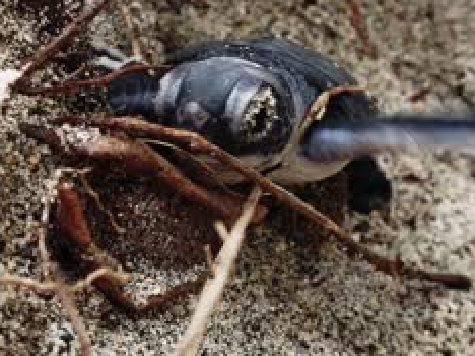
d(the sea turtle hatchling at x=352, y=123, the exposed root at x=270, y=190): 1 centimeter.
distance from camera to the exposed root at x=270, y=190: 17 centimeters.
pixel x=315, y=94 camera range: 17 centimeters.
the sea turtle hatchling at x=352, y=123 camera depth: 16 centimeters.
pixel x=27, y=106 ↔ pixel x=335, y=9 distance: 6 centimeters.
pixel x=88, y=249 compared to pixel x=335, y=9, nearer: Pixel x=88, y=249.
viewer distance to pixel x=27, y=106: 16 centimeters.
